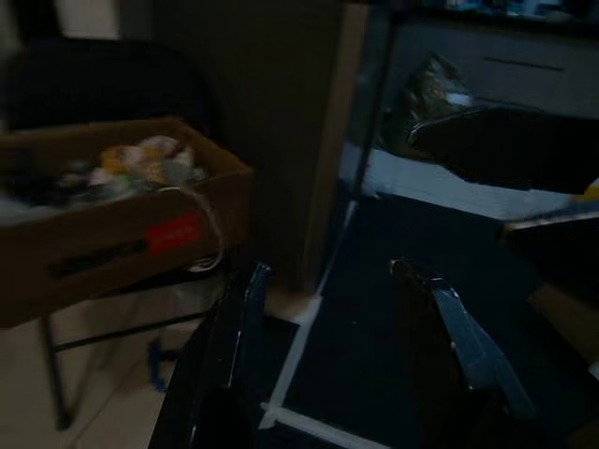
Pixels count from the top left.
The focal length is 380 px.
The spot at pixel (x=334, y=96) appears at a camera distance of 81.2 cm.
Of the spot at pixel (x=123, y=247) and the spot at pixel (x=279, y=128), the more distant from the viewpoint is the spot at pixel (x=279, y=128).
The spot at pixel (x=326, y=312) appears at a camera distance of 108.0 cm.
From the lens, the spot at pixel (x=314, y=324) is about 104.2 cm away.
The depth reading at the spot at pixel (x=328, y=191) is 92.1 cm.
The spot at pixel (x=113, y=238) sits 57.4 cm from the camera.
